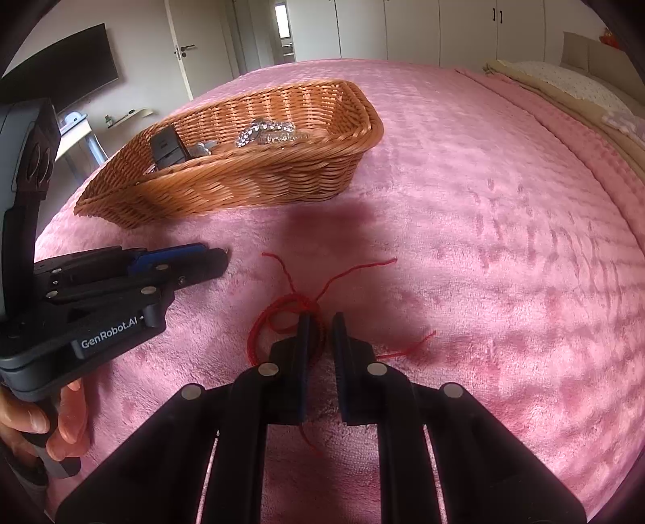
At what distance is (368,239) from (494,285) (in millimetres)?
87

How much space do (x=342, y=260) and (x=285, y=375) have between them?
8.5 cm

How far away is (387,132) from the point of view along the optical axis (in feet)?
0.856

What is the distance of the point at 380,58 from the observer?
1376 mm

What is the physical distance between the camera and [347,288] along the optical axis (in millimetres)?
135

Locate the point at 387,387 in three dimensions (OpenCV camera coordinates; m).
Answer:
(0.021, 0.039, 0.069)

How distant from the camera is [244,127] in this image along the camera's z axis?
0.267 m

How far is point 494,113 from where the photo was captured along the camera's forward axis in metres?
0.345

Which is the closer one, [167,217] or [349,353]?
[349,353]

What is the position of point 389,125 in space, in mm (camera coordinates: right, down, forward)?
(87, -174, 275)

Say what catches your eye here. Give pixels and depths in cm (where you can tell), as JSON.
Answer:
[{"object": "red string bracelet", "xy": [281, 318]}, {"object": "basket", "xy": [250, 169], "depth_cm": 13.5}, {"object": "TV", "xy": [81, 81]}]

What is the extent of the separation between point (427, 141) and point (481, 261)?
174 millimetres

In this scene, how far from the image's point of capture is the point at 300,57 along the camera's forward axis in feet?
4.786

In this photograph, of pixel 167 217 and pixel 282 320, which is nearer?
pixel 282 320

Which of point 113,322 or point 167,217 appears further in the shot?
point 167,217

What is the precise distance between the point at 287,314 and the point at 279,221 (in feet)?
0.249

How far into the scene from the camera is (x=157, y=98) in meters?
1.353

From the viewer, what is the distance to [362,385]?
7.5 centimetres
